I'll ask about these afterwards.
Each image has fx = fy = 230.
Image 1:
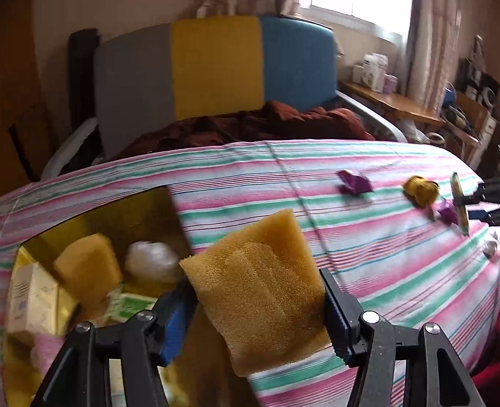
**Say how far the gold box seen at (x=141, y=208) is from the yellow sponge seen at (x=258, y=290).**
24.7 cm

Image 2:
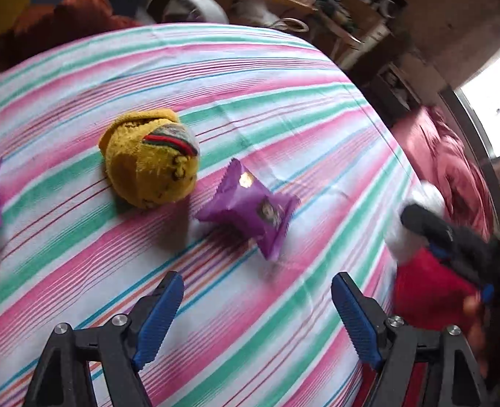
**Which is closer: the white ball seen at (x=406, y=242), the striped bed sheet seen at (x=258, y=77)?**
The white ball

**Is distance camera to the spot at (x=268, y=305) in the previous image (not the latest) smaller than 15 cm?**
Yes

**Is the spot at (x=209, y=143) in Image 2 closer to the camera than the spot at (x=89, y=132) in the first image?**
Yes

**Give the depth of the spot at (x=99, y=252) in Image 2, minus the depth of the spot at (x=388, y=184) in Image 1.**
-27.6 cm

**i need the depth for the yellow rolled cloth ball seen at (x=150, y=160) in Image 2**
11.9 cm

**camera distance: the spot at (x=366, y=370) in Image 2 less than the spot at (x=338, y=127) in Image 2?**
Yes

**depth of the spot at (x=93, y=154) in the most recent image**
14.3 cm

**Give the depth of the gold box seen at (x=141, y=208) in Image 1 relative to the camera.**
28.3 cm

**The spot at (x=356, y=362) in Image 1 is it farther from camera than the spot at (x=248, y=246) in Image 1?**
No

